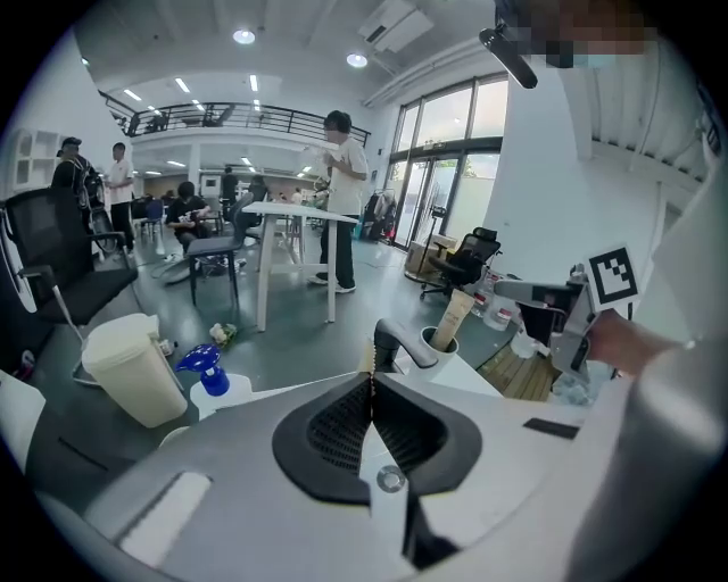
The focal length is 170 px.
The 3D distance between the spot at pixel column 314, row 230 and the spot at pixel column 474, row 276 comes to 12.9 feet.
From the spot at pixel column 470, row 256 to the spot at pixel column 291, row 283 it is 6.6 feet.
The spot at pixel column 291, row 283 appears at a camera distance of 5.3 feet.
Of the spot at pixel column 248, row 360 and the spot at pixel column 474, row 276, the camera is farther from the spot at pixel column 474, row 276.
Of the spot at pixel column 339, row 274 and the spot at pixel column 237, row 150, the camera is farther from the spot at pixel column 237, row 150.
The distance from the camera to the spot at pixel column 470, row 256 is 6.0 feet.
The spot at pixel column 237, row 150 lies at a distance from the spot at pixel column 339, row 274 of about 17.9 feet.
The spot at pixel column 314, row 230 has a depth from the camera of 14.2 feet.
